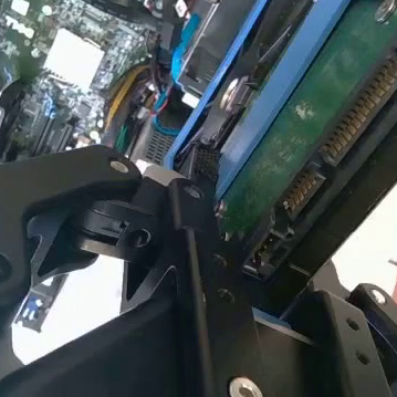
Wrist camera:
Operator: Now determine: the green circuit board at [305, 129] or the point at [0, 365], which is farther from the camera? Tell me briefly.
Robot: Farther: the green circuit board at [305, 129]
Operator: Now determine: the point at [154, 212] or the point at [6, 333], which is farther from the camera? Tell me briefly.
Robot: Farther: the point at [154, 212]
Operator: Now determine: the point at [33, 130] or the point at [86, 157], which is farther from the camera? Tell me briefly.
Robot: Farther: the point at [33, 130]
